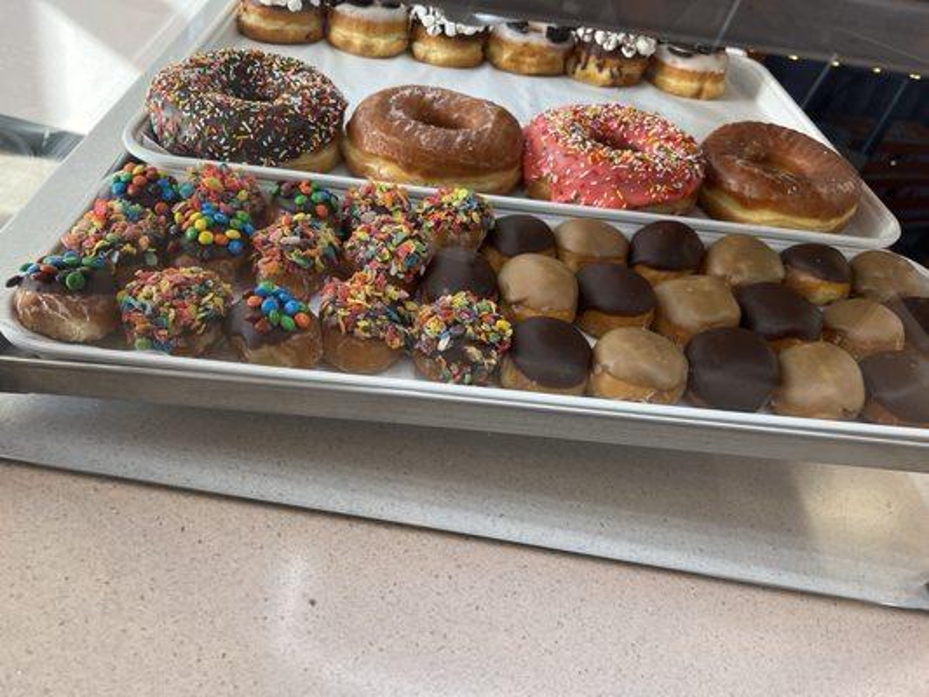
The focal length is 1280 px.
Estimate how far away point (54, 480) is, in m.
0.786
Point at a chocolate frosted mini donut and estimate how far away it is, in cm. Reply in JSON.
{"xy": [731, 370], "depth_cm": 82.3}
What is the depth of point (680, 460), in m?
0.876
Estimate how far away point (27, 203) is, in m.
0.867
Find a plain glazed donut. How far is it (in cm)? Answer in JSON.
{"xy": [434, 140], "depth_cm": 96.1}
